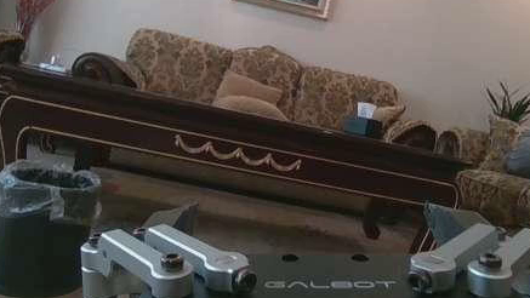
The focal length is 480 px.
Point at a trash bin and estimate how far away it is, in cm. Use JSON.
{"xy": [46, 204], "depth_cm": 109.1}
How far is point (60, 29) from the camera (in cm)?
376.0
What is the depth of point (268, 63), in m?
3.633
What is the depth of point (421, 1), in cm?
402.4
